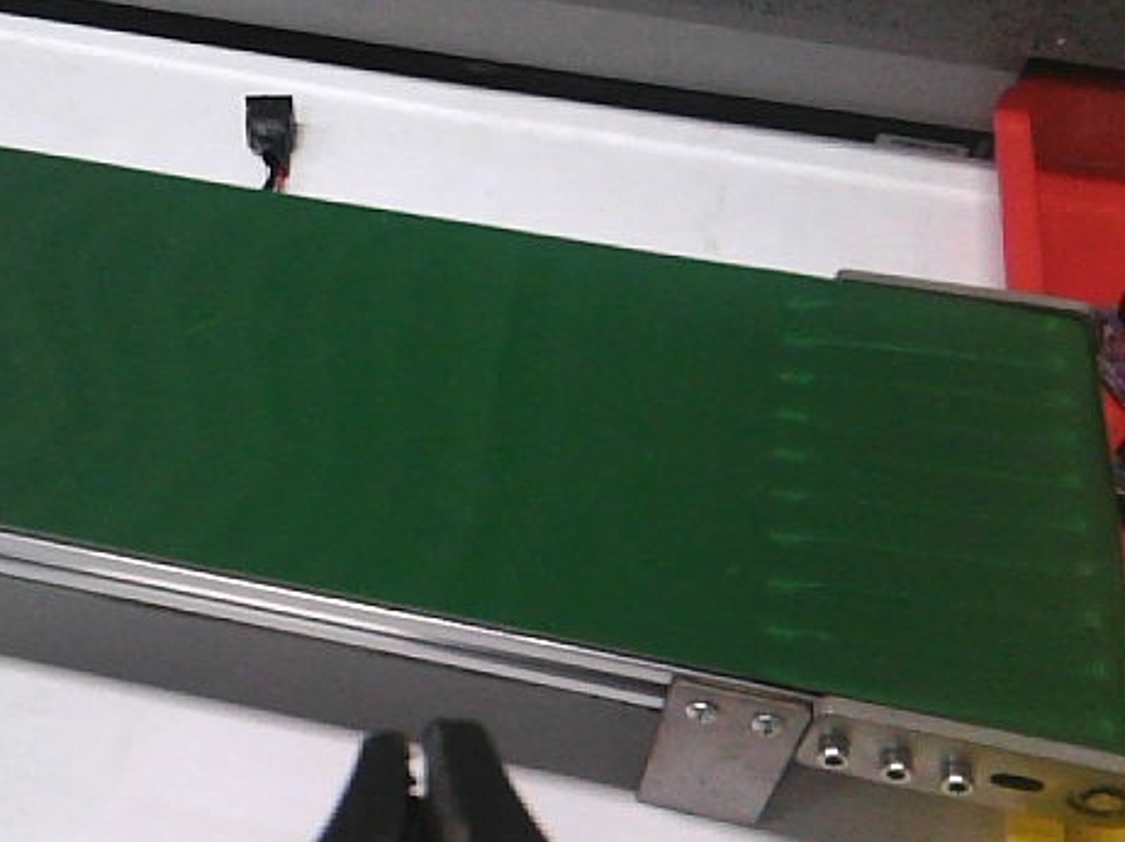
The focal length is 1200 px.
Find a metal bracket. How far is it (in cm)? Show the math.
Pixel: (729, 736)
Endpoints: (658, 732), (788, 764)
Size in the image = sqrt((788 - 658)^2 + (764 - 732)^2) = 134 px
Real size ≈ 3.3 cm
Distance = focal length * real size / size in the image = 1200 * 3.3 / 134 = 29.6 cm
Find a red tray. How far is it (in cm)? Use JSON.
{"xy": [1096, 156], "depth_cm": 49.8}
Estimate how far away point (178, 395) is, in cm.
34.4
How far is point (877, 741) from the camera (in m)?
0.284
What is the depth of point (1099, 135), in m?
0.490
